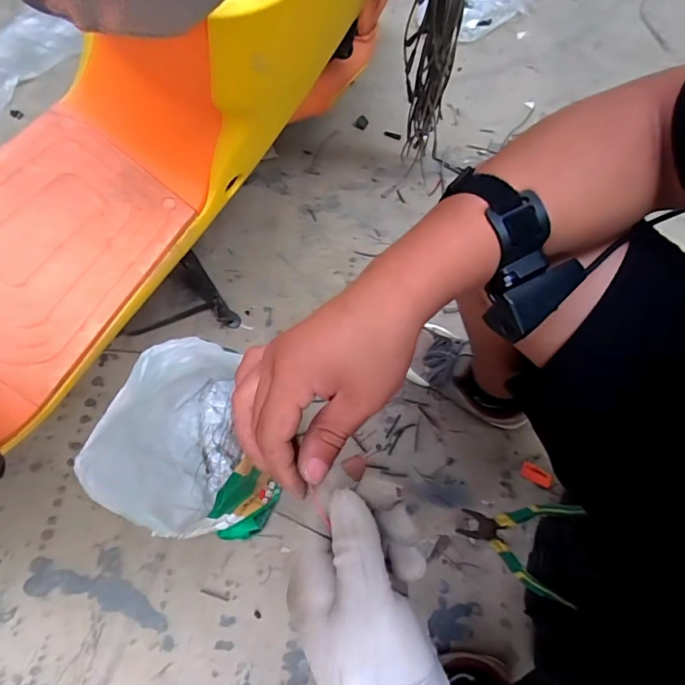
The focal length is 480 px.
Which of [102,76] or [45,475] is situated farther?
[45,475]

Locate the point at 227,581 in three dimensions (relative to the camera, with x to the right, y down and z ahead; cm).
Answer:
(-17.6, 36.3, 72.5)

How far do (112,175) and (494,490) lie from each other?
741 mm

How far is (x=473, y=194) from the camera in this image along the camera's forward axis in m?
0.301

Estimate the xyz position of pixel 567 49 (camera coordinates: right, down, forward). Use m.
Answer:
(0.534, -0.697, 1.131)

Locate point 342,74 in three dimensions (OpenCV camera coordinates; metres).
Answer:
(-0.001, -0.479, 0.852)

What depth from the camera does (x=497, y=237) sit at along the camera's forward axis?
0.971 ft

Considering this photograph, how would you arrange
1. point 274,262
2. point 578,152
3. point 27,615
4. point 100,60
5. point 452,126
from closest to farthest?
point 578,152 < point 100,60 < point 27,615 < point 274,262 < point 452,126

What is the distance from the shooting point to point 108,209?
0.643m

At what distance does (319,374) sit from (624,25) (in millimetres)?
1410

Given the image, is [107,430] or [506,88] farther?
[506,88]

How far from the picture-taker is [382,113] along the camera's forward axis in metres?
1.101

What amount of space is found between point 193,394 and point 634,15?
1379mm

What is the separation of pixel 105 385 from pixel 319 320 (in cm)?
71.2

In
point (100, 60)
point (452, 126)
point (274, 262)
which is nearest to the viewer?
point (100, 60)

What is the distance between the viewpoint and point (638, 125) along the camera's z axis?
30.0 cm

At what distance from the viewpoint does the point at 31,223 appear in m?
0.612

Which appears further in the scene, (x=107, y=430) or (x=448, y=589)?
(x=448, y=589)

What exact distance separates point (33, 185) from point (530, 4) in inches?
48.98

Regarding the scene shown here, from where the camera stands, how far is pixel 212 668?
689 mm

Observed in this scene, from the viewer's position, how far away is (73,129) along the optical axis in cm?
64.6

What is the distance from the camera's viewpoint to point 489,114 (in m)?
1.051

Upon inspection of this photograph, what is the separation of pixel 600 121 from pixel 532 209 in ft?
0.252
